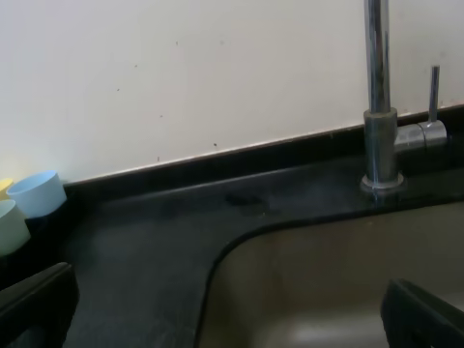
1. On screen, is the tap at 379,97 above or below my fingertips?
The tap at 379,97 appears above the fingertips in the picture.
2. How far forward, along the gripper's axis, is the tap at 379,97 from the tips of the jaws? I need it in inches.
Approx. 11.2 inches.
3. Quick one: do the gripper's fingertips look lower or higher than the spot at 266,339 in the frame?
In the frame, the gripper's fingertips appear higher than the spot at 266,339.
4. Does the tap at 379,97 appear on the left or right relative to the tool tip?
My answer: right.
